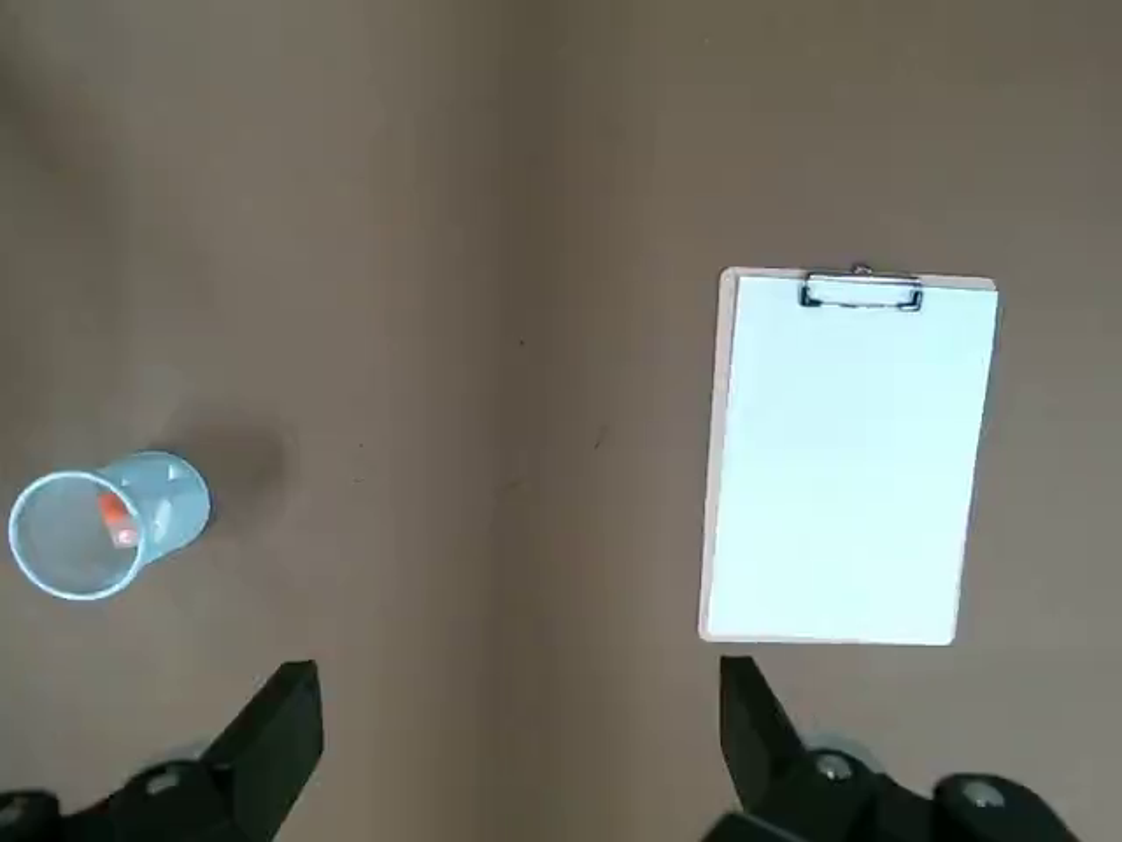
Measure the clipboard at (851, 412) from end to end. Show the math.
Real size ≈ 31.4 cm
Opposite edges: (837, 641), (860, 267)
Size in pixels = √((860 - 837)² + (641 - 267)²) = 375 px
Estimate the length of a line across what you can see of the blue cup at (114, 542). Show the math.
Real size ≈ 8.0 cm
Opposite edges: (98, 471), (125, 587)
Size in pixels = √((125 - 98)² + (587 - 471)²) = 119 px
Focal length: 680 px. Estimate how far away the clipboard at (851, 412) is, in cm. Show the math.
Distance from the camera = focal length × real size / size in pixels = 680 × 31.4 / 375 = 56.9 cm
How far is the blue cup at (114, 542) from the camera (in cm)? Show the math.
Distance from the camera = focal length × real size / size in pixels = 680 × 8.0 / 119 = 45.7 cm
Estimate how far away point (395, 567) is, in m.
0.56
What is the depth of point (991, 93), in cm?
52.6
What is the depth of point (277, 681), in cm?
12.7
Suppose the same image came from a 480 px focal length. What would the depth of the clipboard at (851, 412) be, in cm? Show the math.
Distance from the camera = focal length × real size / size in pixels = 480 × 31.4 / 375 = 40.2 cm
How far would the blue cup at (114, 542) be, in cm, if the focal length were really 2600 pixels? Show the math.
Distance from the camera = focal length × real size / size in pixels = 2600 × 8.0 / 119 = 174.8 cm
